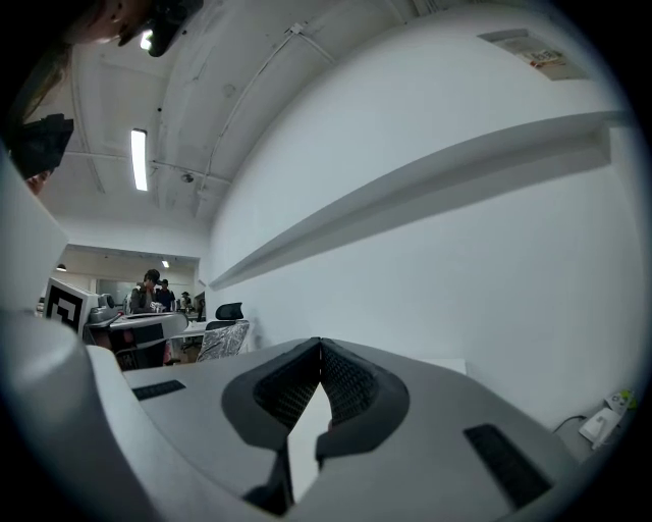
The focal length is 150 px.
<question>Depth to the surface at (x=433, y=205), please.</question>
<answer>Depth: 51.2 cm.</answer>
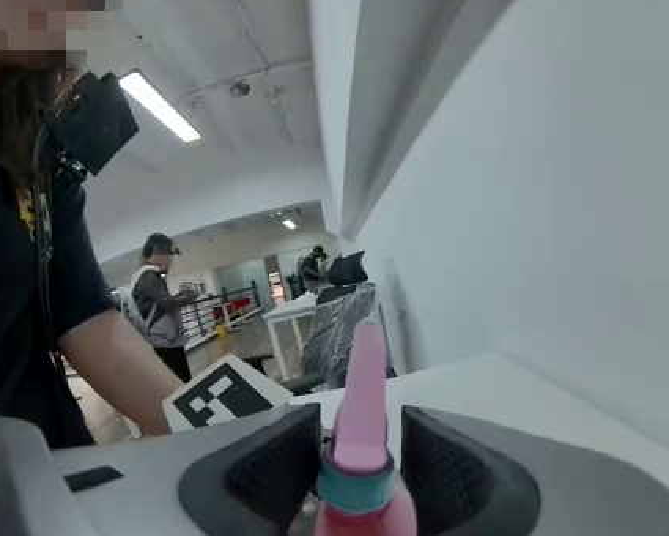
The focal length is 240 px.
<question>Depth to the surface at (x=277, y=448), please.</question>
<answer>Depth: 6.7 cm.</answer>
